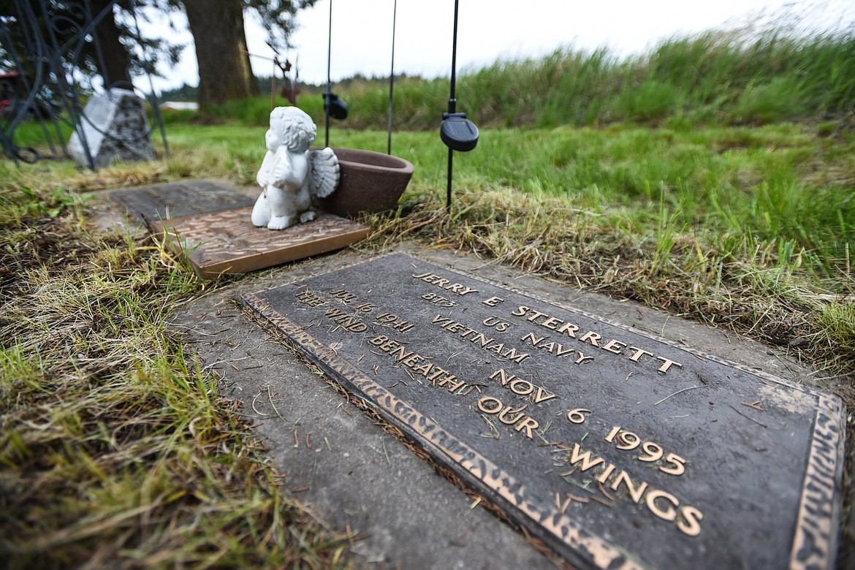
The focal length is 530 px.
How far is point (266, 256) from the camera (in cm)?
85.9
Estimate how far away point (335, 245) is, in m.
0.943
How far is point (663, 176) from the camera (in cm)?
123.0
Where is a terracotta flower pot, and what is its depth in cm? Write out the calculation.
Position in the image: (367, 183)
Edges: (317, 203), (411, 164)
Apparent span = √((411 - 317)² + (203 - 164)²) = 102 px
True span ≈ 19.6 cm
Depth = focal length · true span / apparent span = 530 · 19.6 / 102 = 101.8 cm
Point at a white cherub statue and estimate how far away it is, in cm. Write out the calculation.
Position in the image: (292, 171)
Edges: (283, 228), (301, 110)
Apparent span = √((301 - 283)² + (228 - 110)²) = 119 px
True span ≈ 21.4 cm
Depth = focal length · true span / apparent span = 530 · 21.4 / 119 = 95.3 cm
